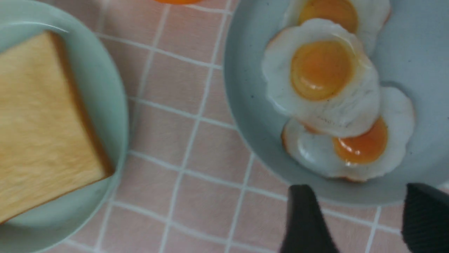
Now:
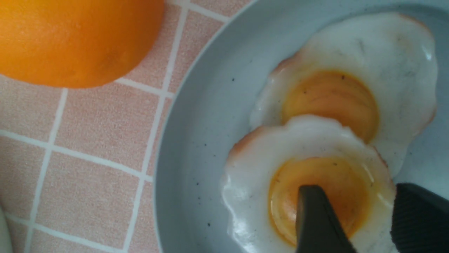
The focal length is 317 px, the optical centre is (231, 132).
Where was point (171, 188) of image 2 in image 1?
[230, 68]
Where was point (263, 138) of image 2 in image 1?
[288, 32]
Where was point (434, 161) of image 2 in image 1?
[395, 49]
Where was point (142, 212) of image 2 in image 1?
[210, 89]
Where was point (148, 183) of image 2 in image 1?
[215, 70]
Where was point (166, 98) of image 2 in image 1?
[228, 14]
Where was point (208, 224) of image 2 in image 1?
[252, 96]
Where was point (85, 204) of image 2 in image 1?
[174, 85]
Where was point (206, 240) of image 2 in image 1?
[251, 104]
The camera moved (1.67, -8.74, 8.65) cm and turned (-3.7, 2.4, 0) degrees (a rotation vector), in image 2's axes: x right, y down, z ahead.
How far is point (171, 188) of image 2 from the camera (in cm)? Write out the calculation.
Match in image 1: (230, 68)
Lens distortion: small
Without the rotation = (230, 68) rotated by (3.7, -2.4, 0) degrees = (217, 46)
Disparity in y = 46 − 188 = -142 px
Pixels from centre = 46 − 132 = -86 px
Depth = (focal length × move down − pixels from centre × move ahead) ÷ disparity = (317 × (-8.74) − (-86) × 8.65) ÷ (-142) = (-2770.58 − (-743.9)) ÷ (-142) = -2026.68 ÷ (-142) = 14.3 cm
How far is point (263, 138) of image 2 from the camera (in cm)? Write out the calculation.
Match in image 1: (288, 32)
Lens distortion: small
Without the rotation = (288, 32) rotated by (3.7, -2.4, 0) degrees = (276, 10)
Disparity in y = 10 − 138 = -128 px
Pixels from centre = 10 − 132 = -122 px
Depth = (focal length × move down − pixels from centre × move ahead) ÷ disparity = (317 × (-8.74) − (-122) × 8.65) ÷ (-128) = (-2770.58 − (-1055.3)) ÷ (-128) = -1715.28 ÷ (-128) = 13.4 cm
